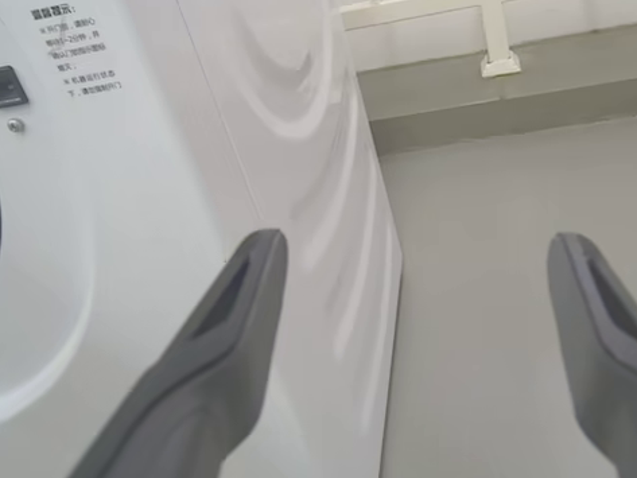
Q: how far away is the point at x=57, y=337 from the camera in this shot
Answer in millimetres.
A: about 478mm
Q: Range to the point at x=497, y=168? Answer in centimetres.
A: about 108.6cm
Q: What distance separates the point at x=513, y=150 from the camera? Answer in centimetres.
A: about 111.6cm
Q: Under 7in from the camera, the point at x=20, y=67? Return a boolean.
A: false
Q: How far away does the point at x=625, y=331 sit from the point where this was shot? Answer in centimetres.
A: about 8.8cm
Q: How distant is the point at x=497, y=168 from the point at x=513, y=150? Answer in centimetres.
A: about 6.1cm
